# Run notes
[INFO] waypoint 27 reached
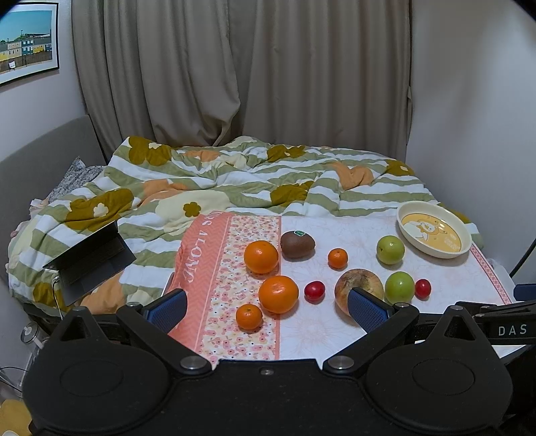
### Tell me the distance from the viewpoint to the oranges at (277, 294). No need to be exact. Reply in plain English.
It's about 344 millimeters away.

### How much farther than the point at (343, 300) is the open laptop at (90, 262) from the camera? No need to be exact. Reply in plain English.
378 millimeters, approximately.

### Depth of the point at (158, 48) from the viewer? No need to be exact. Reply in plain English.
I'd estimate 1055 millimeters.

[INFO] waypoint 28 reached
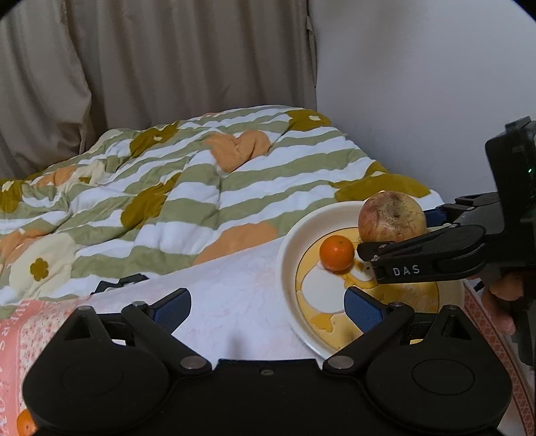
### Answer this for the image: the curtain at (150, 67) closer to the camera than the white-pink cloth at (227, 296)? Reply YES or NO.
NO

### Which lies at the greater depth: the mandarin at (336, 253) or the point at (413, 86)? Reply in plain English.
The more distant is the point at (413, 86).

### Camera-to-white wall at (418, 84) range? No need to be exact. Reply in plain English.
The depth is 567 millimeters.

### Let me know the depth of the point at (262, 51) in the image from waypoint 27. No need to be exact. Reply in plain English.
Somewhere near 1172 millimeters.

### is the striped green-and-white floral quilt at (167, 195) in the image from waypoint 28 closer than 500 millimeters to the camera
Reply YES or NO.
NO

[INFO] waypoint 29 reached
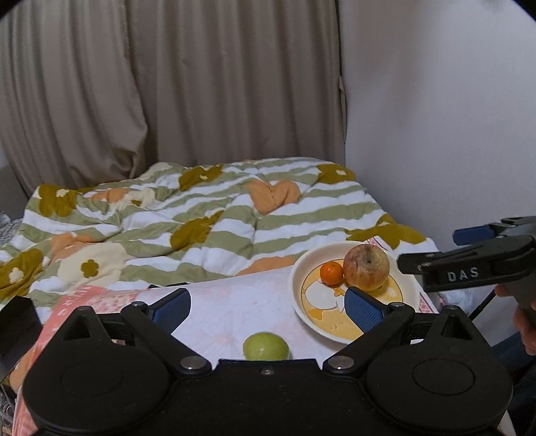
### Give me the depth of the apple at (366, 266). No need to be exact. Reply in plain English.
Somewhere near 333 millimeters.

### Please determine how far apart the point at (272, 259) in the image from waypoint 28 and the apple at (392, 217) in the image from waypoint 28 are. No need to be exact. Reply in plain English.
Estimated: 137 millimeters.

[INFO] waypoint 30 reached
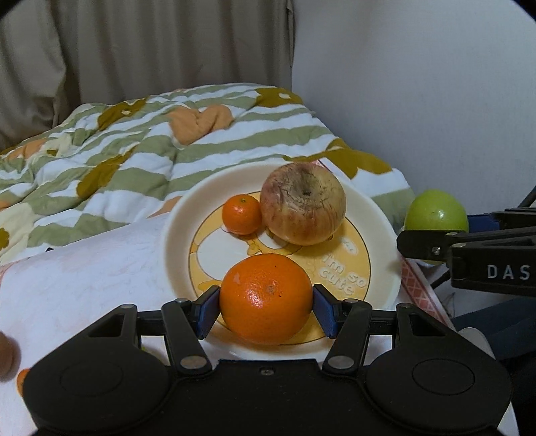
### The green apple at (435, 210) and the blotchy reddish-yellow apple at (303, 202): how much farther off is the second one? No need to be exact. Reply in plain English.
The gap is 49 millimeters.

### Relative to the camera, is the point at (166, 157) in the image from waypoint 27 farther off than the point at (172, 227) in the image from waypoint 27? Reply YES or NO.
YES

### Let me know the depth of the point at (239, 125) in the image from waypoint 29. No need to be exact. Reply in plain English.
1299 millimeters.

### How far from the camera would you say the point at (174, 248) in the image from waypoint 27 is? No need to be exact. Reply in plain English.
Somewhere near 765 millimeters.

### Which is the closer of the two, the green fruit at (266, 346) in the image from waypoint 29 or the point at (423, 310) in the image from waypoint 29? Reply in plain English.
The green fruit at (266, 346) in the image from waypoint 29 is closer.

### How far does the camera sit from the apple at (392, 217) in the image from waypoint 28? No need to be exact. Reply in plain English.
The camera is 210 millimeters from the apple at (392, 217) in the image from waypoint 28.

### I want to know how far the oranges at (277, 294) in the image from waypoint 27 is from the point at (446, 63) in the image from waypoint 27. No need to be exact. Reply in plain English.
Approximately 1382 millimeters.

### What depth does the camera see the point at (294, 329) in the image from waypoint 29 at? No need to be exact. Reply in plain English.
327 millimeters, roughly.

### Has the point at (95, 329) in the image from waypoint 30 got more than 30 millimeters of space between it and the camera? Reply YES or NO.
YES

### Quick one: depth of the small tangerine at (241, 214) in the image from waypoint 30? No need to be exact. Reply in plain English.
Depth: 214 millimeters.

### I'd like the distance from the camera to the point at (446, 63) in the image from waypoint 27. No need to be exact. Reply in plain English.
Close to 801 millimeters.

